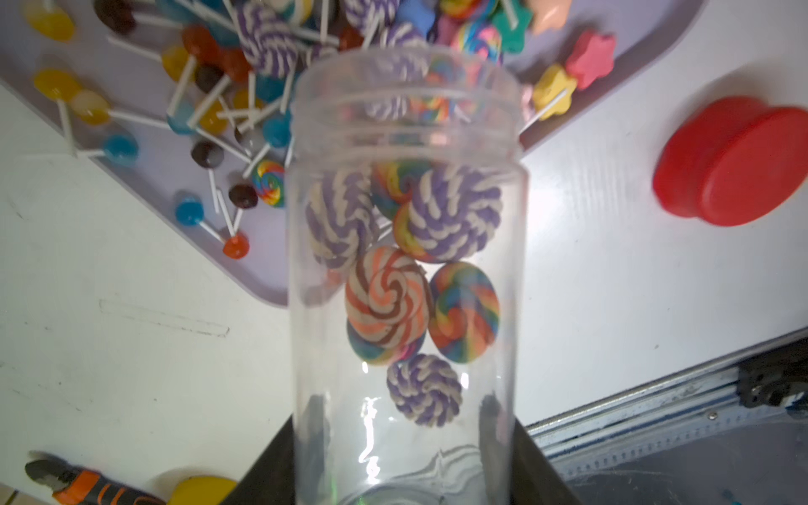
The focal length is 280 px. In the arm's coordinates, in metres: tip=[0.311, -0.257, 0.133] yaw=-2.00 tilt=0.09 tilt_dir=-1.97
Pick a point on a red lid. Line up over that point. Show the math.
Red lid: at (733, 162)
Where the gripper would land: (387, 246)
Gap right in the picture ≈ 0.196 m
Gap up in the picture ≈ 0.057 m
Picture right, in the arm's axes = (cos(yaw), sin(yaw)) = (cos(-2.00), sin(-2.00)) = (-0.416, -0.909)
Picture up, in the arm's axes = (-sin(yaw), cos(yaw)) = (0.909, -0.416)
Move = gap right × picture right + gap up × picture up = 0.196 × (-0.416, -0.909) + 0.057 × (0.909, -0.416) = (-0.030, -0.202) m
New position = tip + move = (0.311, -0.257) + (-0.030, -0.202) = (0.281, -0.459) m
Distance to move = √((-0.030)² + (-0.202)²) = 0.204 m
Lined up to begin with (within 0.02 m)? 0.204 ≥ 0.02, so no
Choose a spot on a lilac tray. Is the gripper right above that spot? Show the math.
Lilac tray: at (649, 23)
Where the gripper would land: (387, 246)
Gap right in the picture ≈ 0.140 m
Gap up in the picture ≈ 0.120 m
Picture right, in the arm's axes = (cos(yaw), sin(yaw)) = (cos(-2.00), sin(-2.00)) = (-0.416, -0.909)
Picture up, in the arm's axes = (-sin(yaw), cos(yaw)) = (0.909, -0.416)
Move = gap right × picture right + gap up × picture up = 0.140 × (-0.416, -0.909) + 0.120 × (0.909, -0.416) = (0.051, -0.177) m
New position = tip + move = (0.311, -0.257) + (0.051, -0.177) = (0.362, -0.434) m
Distance to move = √(0.051² + (-0.177)²) = 0.184 m
Lined up (within 0.02 m)? 0.184 ≥ 0.02, so no
